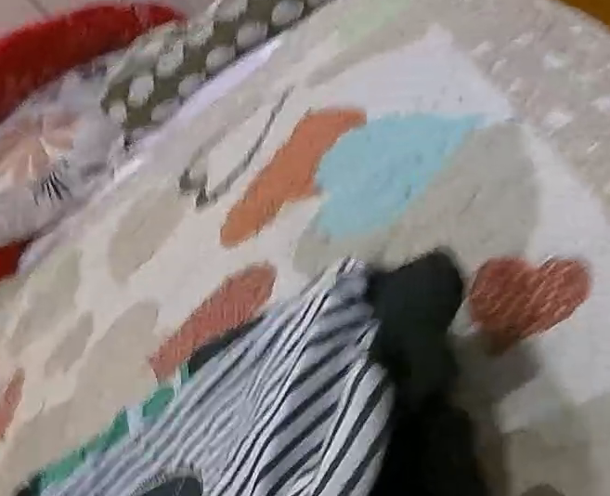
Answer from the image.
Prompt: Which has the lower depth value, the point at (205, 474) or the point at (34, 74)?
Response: The point at (205, 474).

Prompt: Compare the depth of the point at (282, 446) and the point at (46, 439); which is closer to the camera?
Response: The point at (282, 446).

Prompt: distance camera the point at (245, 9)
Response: 0.656 meters.

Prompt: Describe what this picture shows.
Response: A black-and-white striped cloth item and some dark fabric lie on a pale surface patterned with colourful shapes, with a clear plastic bag, a dotted cloth item and something red in the background.

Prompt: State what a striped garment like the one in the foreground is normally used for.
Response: Being worn as clothing

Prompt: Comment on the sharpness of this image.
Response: The image is blurry and lacks fine detail.

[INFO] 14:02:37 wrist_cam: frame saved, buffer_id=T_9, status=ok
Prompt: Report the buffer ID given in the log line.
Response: T_9

